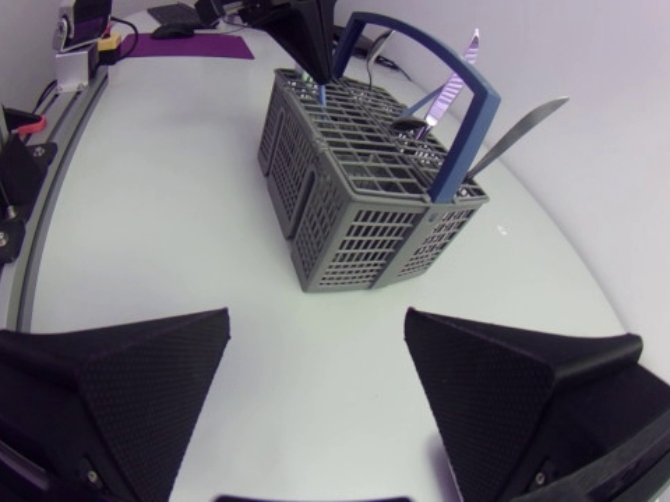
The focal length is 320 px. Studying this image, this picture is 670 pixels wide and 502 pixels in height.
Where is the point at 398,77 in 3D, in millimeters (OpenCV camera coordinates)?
(218, -576, 932)

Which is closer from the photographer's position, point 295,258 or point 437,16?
point 295,258

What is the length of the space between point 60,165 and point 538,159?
896 millimetres

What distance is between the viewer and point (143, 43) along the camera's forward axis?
0.563 m

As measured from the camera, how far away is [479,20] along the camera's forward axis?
0.663m

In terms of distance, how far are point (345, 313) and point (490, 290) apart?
8.22 inches

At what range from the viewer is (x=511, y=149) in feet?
2.286

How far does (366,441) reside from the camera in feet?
0.684

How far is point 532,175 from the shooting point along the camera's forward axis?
2.151 feet

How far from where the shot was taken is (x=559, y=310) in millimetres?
396

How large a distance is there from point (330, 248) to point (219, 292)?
10.1cm

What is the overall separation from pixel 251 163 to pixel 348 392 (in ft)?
0.933

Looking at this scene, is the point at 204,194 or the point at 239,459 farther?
the point at 204,194

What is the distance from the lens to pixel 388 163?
24.2cm

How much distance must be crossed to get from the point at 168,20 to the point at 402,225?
1063 millimetres

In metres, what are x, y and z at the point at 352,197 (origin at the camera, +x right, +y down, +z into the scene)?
(0.011, -0.032, 0.190)

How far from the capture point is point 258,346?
23.2 centimetres

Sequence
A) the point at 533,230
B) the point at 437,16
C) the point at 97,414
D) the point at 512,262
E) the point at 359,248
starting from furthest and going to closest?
the point at 437,16, the point at 533,230, the point at 512,262, the point at 359,248, the point at 97,414

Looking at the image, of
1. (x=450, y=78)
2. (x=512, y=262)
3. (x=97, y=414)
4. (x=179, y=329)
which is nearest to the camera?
(x=97, y=414)

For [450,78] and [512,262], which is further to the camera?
[512,262]

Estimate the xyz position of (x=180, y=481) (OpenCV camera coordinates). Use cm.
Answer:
(-9.6, 15.2, 14.7)

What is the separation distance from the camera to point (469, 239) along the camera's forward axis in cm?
42.6

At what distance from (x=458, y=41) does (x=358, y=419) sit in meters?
0.993
